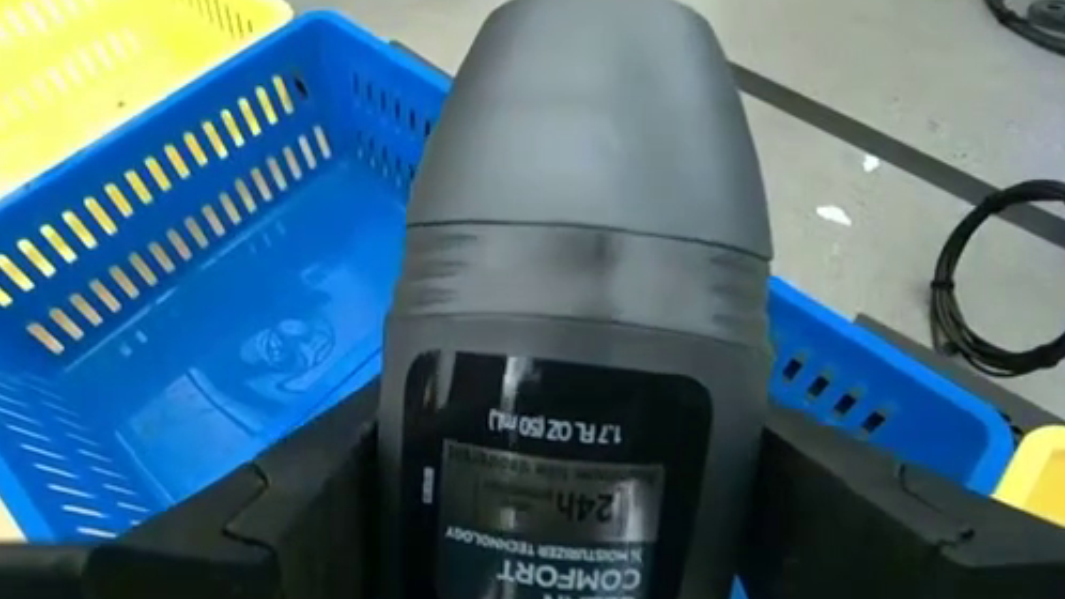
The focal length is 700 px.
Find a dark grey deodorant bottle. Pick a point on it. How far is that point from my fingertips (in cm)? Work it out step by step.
Where the fingertips would meet: at (547, 403), depth ≈ 10.9 cm
Dark grey deodorant bottle: at (578, 302), depth ≈ 7.3 cm
Forward = object depth − fingertip depth = 7.3 − 10.9 = -3.6 cm
Right of the fingertips ≈ 0.0 cm
Down from the fingertips ≈ -1.7 cm
Distance = √(forward² + right² + down²) = √((-3.6)² + 0.0² + (-1.7)²) = 4.0 cm
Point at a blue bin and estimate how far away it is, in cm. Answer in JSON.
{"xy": [112, 302], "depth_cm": 22.3}
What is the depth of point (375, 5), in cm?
175.8
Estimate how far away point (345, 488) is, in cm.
7.5
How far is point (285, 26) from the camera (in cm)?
22.5
